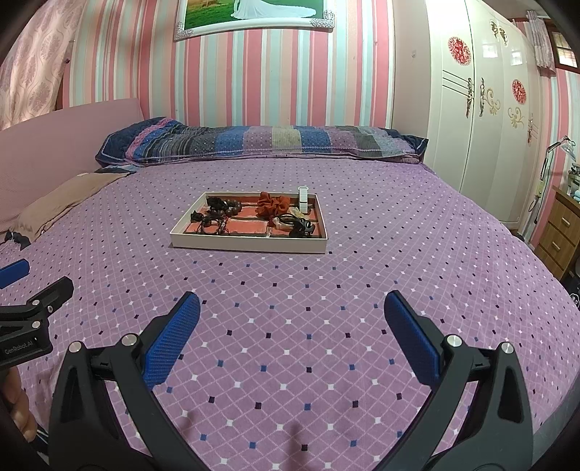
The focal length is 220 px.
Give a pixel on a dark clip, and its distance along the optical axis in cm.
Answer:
[303,227], 47.1 cm

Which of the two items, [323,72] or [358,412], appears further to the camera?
[323,72]

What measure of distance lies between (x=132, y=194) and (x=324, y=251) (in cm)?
78.7

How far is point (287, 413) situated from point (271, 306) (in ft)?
0.543

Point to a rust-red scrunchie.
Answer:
(273, 204)

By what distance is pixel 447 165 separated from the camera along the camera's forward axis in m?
1.218

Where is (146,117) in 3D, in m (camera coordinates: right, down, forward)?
(-1.346, -1.073, 1.600)

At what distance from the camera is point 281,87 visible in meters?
1.544

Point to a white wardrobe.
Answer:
(482, 119)

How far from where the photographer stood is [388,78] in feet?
4.753

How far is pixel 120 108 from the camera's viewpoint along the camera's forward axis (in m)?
1.257

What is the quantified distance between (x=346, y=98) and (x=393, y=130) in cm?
47.3

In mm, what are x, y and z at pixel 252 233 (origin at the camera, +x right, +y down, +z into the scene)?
(-85, 5, 507)

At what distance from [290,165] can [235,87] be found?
108.5 centimetres

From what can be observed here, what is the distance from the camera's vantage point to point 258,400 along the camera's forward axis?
0.633 feet

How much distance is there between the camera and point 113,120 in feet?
3.948

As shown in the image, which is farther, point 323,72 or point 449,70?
point 323,72

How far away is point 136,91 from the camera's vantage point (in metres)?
1.452

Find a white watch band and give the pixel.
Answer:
(303,199)

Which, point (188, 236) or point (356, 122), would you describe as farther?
point (356, 122)

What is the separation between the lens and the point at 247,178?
84.6 centimetres
